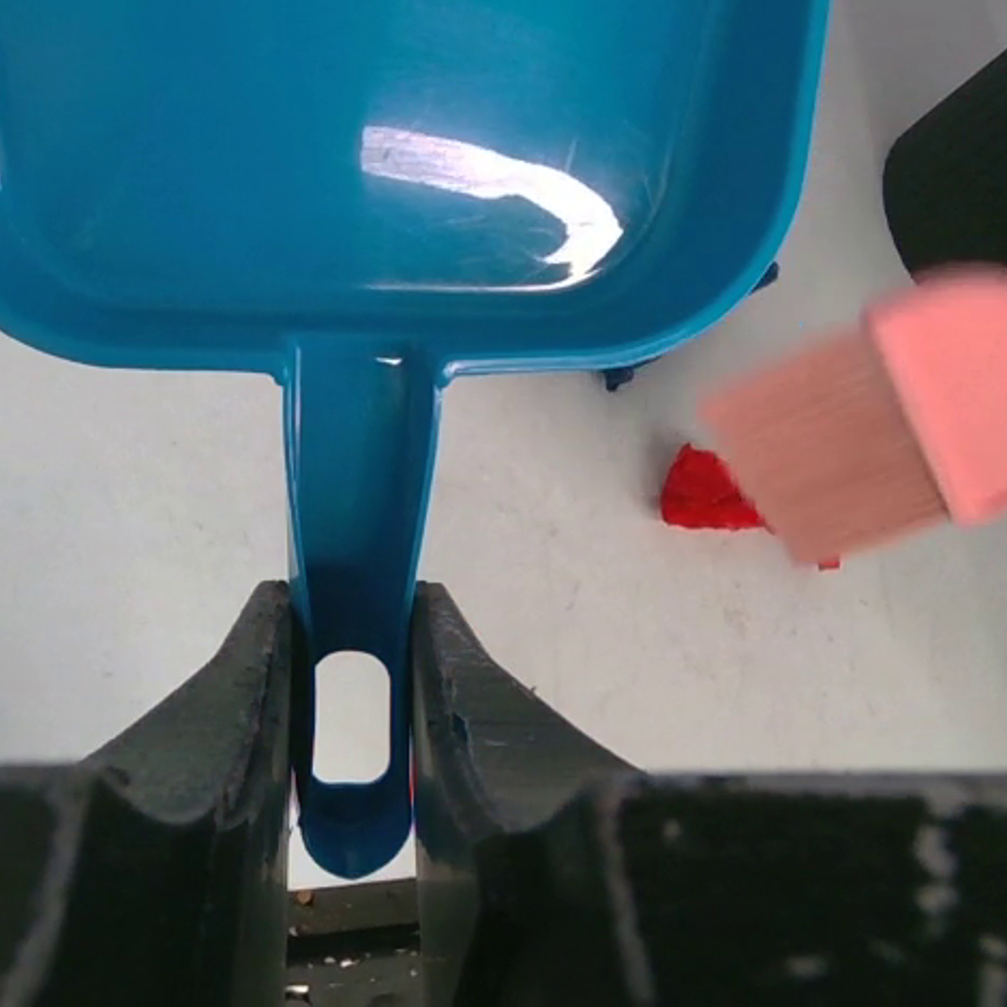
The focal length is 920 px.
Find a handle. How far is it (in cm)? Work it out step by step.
Pixel: (361, 395)
Opposite edges: (363, 348), (363, 873)
Size in the image = 873 - 348 = 525 px
Physical size ~ 7.3 cm
Distance = focal length * physical size / size in the image = 920 * 7.3 / 525 = 12.8 cm
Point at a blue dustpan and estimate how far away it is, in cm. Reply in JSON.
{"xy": [361, 187], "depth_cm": 12.8}
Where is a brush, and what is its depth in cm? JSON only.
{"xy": [909, 427], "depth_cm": 32.4}
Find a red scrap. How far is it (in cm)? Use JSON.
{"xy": [701, 498], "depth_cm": 45.7}
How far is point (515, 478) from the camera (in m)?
0.44
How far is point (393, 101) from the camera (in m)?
0.13
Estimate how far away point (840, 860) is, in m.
0.03
